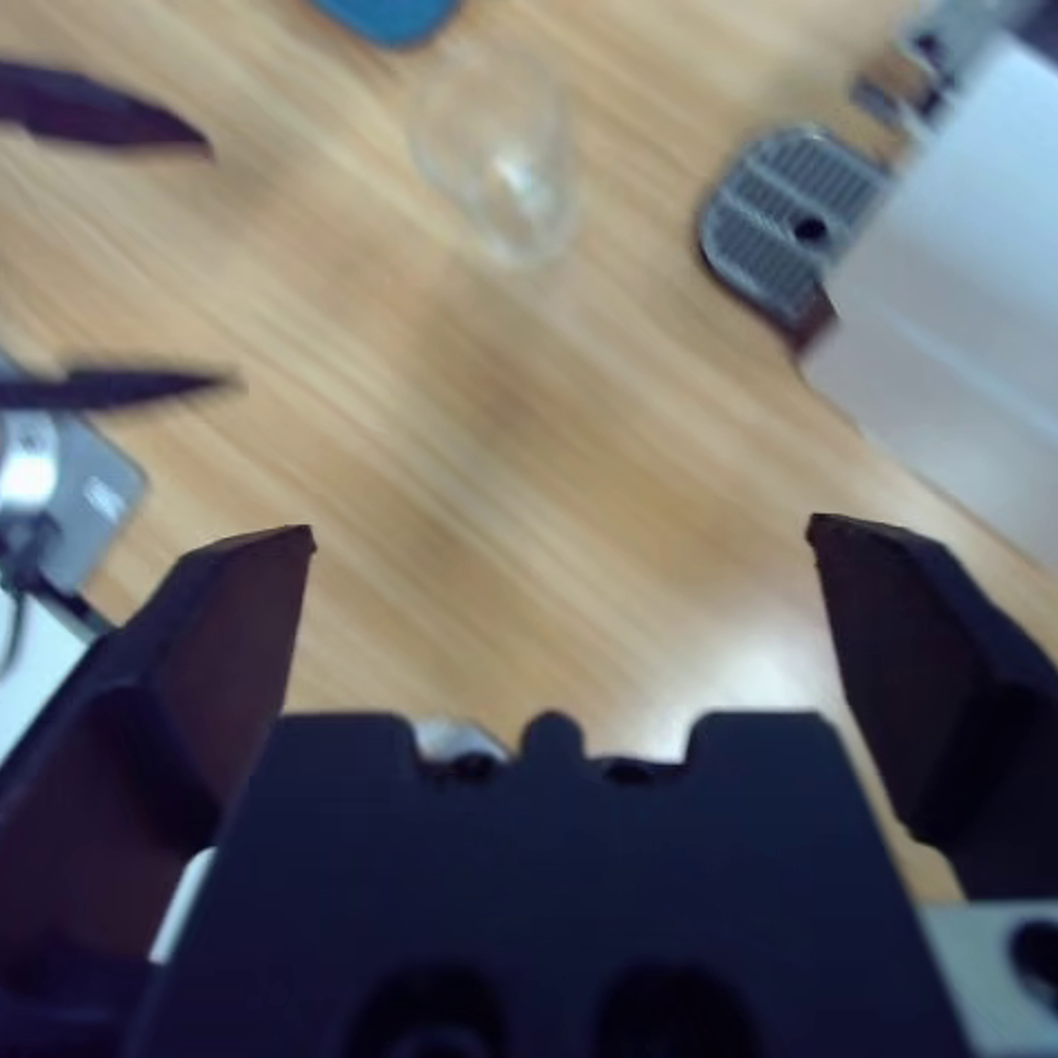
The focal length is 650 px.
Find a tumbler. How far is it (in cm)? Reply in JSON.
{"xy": [501, 153], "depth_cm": 35.1}
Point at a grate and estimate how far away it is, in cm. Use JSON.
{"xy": [792, 214], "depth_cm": 33.4}
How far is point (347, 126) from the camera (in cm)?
39.5
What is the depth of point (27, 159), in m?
0.428
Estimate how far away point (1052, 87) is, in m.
0.141
